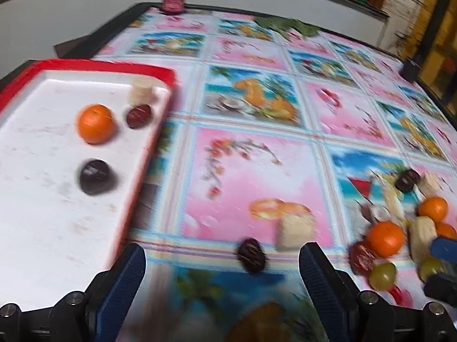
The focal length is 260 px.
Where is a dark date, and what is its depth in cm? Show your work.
Location: (253, 260)
Edges: (240, 261), (263, 250)
Span in pixels = sqrt((263 - 240)**2 + (261 - 250)**2) = 25 px
True span ~ 1.7 cm
Depth = focal length * true span / span in pixels = 260 * 1.7 / 25 = 17.7 cm
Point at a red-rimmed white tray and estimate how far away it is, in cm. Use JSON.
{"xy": [27, 183], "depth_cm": 17.7}
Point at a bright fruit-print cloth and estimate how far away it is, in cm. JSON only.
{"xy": [251, 173], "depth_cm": 23.1}
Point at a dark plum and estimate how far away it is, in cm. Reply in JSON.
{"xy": [96, 177], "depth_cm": 17.5}
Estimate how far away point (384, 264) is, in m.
0.163
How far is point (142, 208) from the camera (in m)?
0.192
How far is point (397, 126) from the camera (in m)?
0.344
